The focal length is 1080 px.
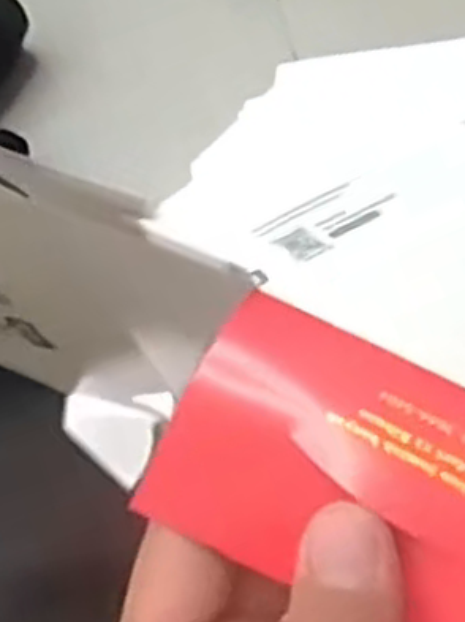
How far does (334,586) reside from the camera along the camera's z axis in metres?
0.22

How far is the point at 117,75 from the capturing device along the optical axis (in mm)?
706

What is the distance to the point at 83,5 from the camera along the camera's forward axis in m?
0.75

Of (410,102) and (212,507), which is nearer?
(212,507)

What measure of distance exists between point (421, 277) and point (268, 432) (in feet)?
1.04

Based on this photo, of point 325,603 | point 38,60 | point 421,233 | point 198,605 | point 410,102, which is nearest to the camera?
point 325,603

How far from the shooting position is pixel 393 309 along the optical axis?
0.52 meters

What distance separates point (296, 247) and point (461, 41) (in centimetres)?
22.8

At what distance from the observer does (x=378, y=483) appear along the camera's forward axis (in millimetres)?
226

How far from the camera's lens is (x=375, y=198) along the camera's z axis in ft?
1.88

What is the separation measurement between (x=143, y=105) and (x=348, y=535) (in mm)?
500

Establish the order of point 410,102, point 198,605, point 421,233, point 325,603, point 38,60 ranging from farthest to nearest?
point 38,60 > point 410,102 > point 421,233 > point 198,605 > point 325,603

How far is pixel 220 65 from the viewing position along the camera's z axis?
69.6cm

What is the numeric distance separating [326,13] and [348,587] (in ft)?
1.80

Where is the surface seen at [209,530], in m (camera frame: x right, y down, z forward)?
(-0.005, 0.046, 0.234)

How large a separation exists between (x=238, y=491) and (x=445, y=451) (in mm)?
44

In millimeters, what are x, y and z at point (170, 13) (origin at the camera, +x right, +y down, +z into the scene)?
(-43, -204, 732)

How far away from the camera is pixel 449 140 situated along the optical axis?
24.37 inches

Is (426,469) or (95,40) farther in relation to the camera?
(95,40)

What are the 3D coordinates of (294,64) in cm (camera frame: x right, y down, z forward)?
(4.0, -15.9, 68.7)

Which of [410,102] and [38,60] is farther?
[38,60]

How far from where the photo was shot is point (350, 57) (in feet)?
2.23

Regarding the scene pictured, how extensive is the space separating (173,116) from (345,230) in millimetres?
175
